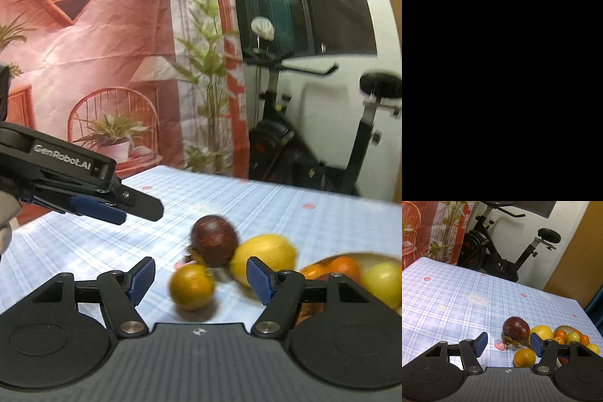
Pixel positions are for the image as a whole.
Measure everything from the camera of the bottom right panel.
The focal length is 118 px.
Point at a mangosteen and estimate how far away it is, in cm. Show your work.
Position in the image: (515, 328)
Edges: (511, 339), (522, 318)
Apparent span = √((522 − 511)² + (339 − 318)²) = 24 px
Real span ≈ 4.8 cm
Distance = focal length × real span ÷ apparent span = 118 × 4.8 ÷ 24 = 23.6 cm
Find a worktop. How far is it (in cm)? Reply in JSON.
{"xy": [448, 298], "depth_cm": 29.0}
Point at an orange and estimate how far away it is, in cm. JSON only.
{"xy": [524, 358], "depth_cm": 20.1}
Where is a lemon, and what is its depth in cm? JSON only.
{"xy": [541, 331], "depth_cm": 25.2}
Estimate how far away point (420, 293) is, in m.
0.26
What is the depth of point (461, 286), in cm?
35.3
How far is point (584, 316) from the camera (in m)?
0.55
